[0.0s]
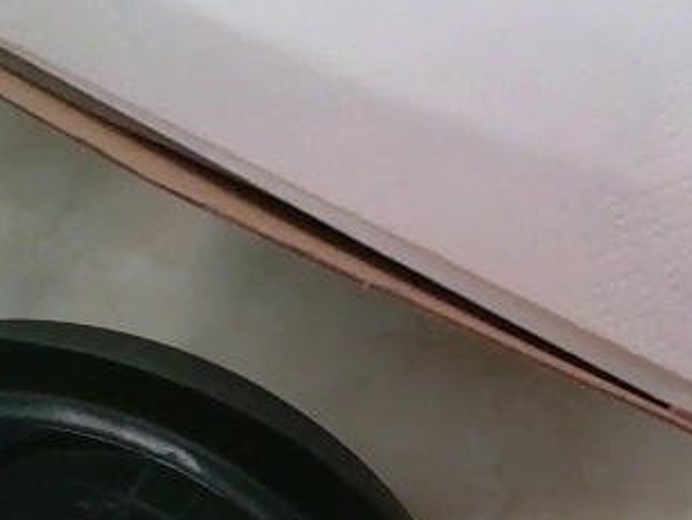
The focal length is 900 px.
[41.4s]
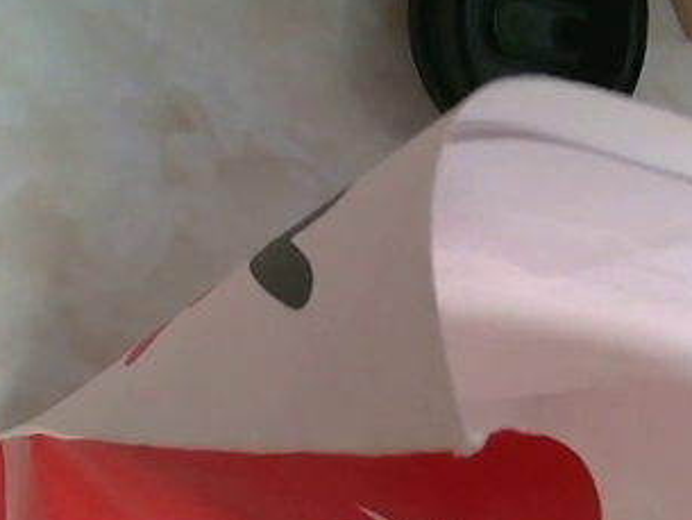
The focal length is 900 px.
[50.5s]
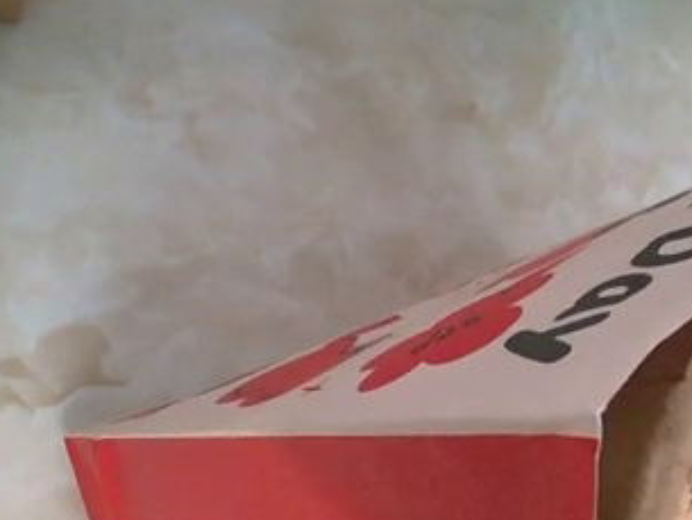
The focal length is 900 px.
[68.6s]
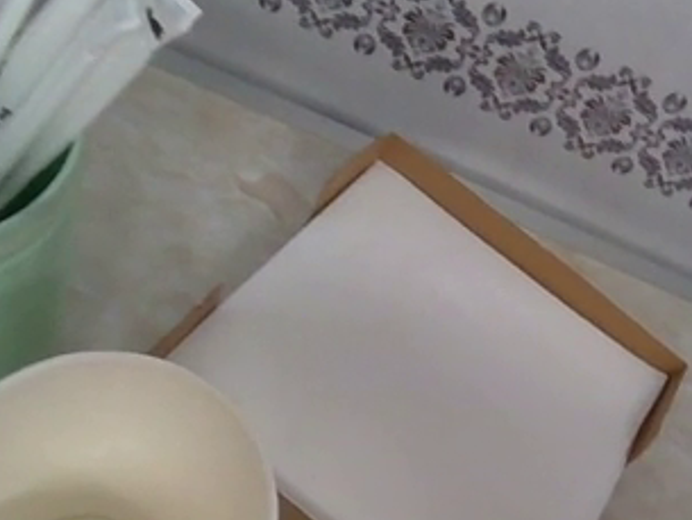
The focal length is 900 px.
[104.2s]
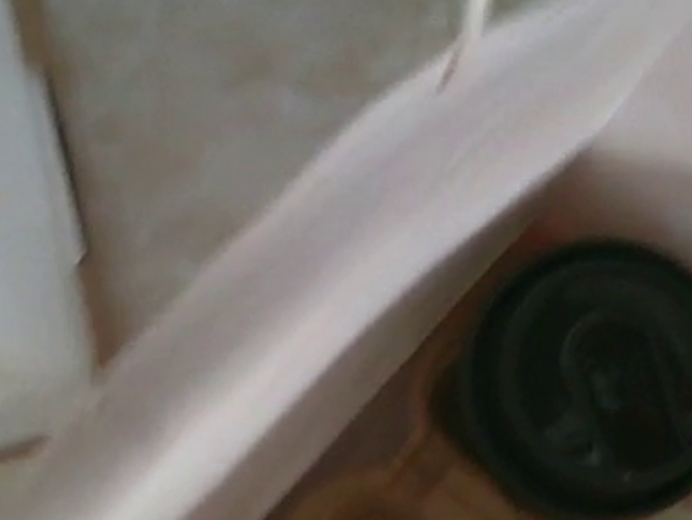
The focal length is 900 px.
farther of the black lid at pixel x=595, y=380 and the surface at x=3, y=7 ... The surface at x=3, y=7
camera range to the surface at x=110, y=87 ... 41 centimeters
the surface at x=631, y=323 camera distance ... 26 centimeters
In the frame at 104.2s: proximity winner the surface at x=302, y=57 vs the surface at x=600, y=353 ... The surface at x=600, y=353
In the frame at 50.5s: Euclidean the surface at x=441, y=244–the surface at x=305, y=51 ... 10 centimeters
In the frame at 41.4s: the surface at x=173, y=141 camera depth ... 30 centimeters
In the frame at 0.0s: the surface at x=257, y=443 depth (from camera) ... 7 centimeters
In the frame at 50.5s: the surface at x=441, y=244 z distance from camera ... 41 centimeters
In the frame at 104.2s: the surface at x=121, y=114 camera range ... 41 centimeters
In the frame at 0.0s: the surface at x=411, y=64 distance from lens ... 11 centimeters
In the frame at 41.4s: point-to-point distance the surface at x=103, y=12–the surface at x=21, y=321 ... 10 centimeters
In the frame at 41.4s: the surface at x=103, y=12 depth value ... 28 centimeters
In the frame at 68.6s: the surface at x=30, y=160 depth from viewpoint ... 31 centimeters
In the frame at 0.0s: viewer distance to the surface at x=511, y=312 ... 10 centimeters
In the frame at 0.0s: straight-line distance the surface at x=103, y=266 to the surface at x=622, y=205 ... 10 centimeters
